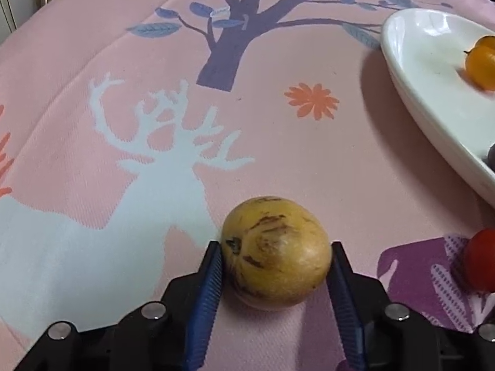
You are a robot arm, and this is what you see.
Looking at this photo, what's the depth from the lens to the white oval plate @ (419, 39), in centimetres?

Maybe 23.6 centimetres.

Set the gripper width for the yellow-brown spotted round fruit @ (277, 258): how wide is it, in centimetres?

Around 3.6 centimetres, I'd say.

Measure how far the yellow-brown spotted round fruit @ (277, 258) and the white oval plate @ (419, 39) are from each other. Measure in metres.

I'd say 0.234 metres.

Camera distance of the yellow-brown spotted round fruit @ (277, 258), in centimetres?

Depth: 9.5 centimetres.

